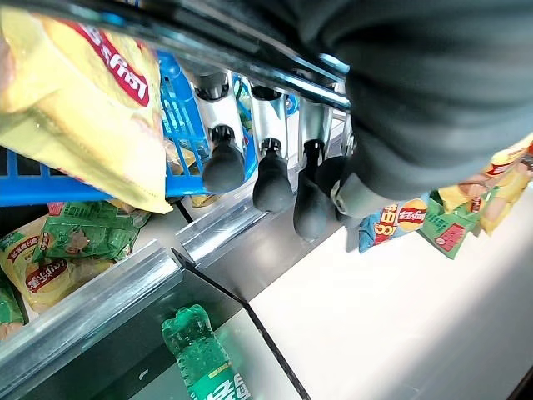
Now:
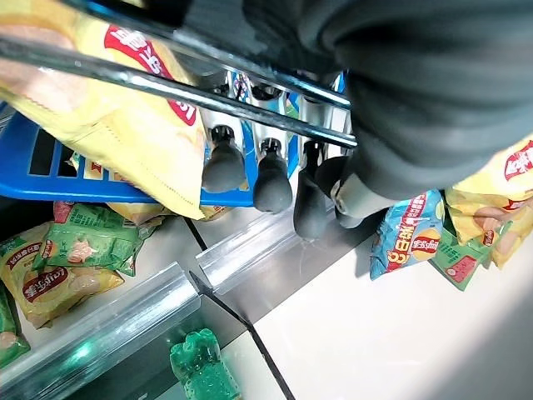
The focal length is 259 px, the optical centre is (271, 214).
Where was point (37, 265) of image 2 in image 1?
[36, 257]
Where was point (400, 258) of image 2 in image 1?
[386, 230]
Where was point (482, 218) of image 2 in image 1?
[467, 185]
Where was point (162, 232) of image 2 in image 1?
[157, 220]
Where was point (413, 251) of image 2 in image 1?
[400, 222]
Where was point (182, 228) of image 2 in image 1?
[176, 216]
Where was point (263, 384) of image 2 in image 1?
[260, 357]
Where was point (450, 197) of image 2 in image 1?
hidden
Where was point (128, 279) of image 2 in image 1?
hidden
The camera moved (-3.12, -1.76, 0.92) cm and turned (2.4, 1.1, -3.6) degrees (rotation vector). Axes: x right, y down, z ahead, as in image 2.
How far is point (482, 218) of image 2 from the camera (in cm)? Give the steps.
Same point in image 1: (467, 185)
Lens distortion: small
Without the rotation = (467, 185) rotated by (-2.4, -1.1, 3.6) degrees = (460, 208)
Shift in x = 460 - 482 = -22 px
Pixels from centre = 460 - 271 = 189 px
Depth = (focal length * move right - pixels from centre * move ahead) / shift = (259 * (-3.12) - 189 * 0.92) / (-22) = (-808.08 - 173.88) / (-22) = -981.96 / (-22) = 44.6 cm
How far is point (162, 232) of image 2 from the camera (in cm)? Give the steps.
Same point in image 1: (157, 220)
Lens distortion: small
Without the rotation = (157, 220) rotated by (-2.4, -1.1, 3.6) degrees = (150, 224)
Shift in x = 150 - 162 = -12 px
Pixels from centre = 150 - 271 = -121 px
Depth = (focal length * move right - pixels from centre * move ahead) / shift = (259 * (-3.12) - (-121) * 0.92) / (-12) = (-808.08 - (-111.32)) / (-12) = -696.76 / (-12) = 58.1 cm
